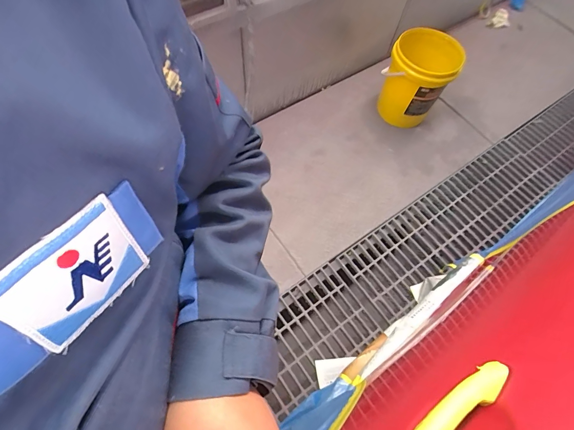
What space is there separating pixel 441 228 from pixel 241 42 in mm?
1091

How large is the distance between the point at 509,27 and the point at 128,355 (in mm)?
2143

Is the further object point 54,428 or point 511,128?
point 511,128

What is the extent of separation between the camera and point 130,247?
18.3 centimetres

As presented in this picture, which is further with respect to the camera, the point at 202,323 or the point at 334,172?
the point at 334,172

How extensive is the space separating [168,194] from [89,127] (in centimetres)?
6.5

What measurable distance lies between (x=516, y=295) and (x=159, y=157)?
2.519 ft

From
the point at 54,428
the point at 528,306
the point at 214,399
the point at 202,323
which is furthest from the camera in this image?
the point at 528,306

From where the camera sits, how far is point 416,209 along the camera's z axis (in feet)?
4.701

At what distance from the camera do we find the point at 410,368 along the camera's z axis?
659mm

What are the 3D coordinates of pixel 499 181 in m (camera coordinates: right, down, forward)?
(0.962, -0.150, 1.489)

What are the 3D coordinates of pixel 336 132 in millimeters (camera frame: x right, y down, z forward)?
(238, -392, 1567)

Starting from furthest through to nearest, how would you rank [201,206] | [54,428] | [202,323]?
[201,206] > [202,323] > [54,428]

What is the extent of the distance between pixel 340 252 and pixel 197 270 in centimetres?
112.4

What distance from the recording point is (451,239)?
1381 mm

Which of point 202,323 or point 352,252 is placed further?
point 352,252

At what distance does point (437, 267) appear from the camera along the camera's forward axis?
1334mm

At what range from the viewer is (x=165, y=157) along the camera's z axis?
0.169 m

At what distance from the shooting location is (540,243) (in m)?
0.748

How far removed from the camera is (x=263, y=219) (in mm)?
306

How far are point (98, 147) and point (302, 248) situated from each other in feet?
4.062

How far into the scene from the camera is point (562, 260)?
674 millimetres

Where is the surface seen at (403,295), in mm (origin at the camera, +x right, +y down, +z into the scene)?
(457, 316, 1288)
